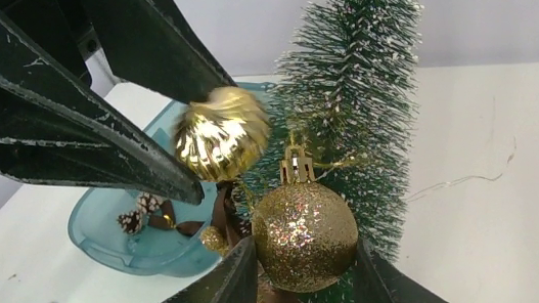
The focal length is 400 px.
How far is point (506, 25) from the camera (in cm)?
64.2
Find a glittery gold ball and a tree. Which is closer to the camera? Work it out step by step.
Glittery gold ball: at (304, 236), depth: about 12.3 cm
Tree: at (362, 86), depth: about 18.2 cm
Comparison: 12.3 < 18.2
Answer: glittery gold ball
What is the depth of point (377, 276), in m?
0.102
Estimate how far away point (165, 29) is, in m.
0.153
